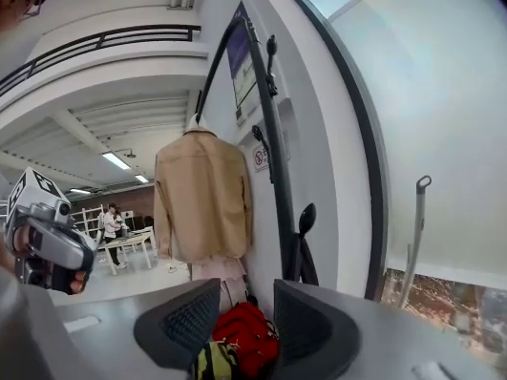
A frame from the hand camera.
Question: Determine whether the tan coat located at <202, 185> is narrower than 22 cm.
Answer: no

